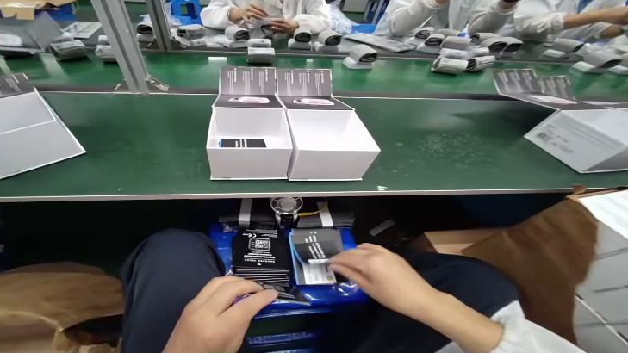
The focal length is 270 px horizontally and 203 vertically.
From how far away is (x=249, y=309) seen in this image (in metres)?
0.27

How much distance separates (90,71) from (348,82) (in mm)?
745

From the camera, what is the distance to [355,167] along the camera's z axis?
0.40 metres

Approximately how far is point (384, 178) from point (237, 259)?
0.29 m

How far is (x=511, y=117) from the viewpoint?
76.4cm

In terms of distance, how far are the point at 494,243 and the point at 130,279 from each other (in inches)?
25.17

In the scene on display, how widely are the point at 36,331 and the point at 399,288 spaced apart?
0.48 meters

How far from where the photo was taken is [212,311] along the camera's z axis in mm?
256

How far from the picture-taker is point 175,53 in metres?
0.74

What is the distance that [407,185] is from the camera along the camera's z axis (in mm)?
462

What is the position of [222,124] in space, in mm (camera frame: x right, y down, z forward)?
(-157, -119, 435)

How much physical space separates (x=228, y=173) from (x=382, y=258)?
0.25 m

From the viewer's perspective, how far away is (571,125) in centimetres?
57.5

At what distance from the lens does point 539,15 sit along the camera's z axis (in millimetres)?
1225

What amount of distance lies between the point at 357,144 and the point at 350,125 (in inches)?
2.33

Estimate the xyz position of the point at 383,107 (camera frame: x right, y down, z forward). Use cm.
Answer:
(33.8, -46.1, 140.0)

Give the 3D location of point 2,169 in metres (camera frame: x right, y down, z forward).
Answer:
(-0.449, -0.011, 0.316)

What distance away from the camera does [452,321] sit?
326mm
